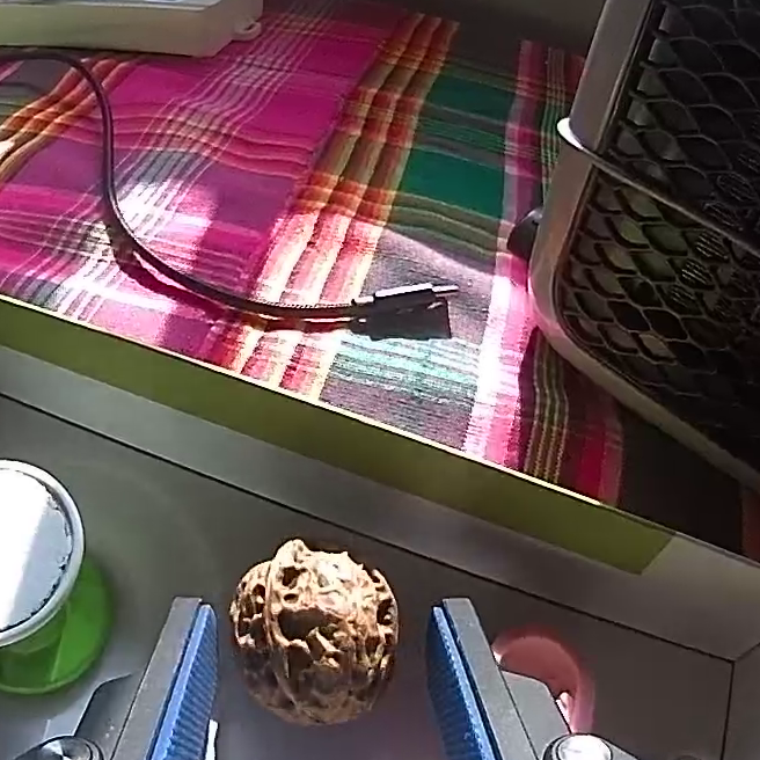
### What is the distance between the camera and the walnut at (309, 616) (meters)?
0.105 m.

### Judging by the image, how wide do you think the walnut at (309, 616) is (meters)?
0.027 m.

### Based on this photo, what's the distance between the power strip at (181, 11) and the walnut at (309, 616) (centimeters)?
28.1 cm.

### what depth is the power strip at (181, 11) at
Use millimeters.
273 mm.

